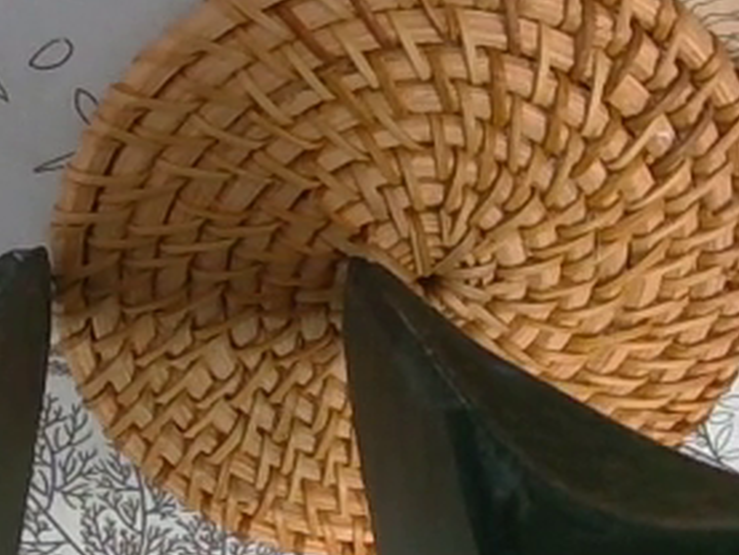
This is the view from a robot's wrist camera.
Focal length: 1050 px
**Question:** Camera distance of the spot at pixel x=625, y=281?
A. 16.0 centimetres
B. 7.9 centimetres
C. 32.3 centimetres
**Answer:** A

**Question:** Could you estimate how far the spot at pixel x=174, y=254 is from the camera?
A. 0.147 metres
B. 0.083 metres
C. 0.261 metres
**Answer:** A

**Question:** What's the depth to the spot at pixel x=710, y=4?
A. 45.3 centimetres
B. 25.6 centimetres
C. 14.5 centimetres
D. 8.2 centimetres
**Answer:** C

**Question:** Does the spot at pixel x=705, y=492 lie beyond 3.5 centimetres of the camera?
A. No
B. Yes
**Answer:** B

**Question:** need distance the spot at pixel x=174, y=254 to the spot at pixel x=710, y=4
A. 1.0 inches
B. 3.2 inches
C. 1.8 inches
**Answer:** B

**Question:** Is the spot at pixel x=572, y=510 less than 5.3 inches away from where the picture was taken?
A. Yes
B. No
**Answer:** A

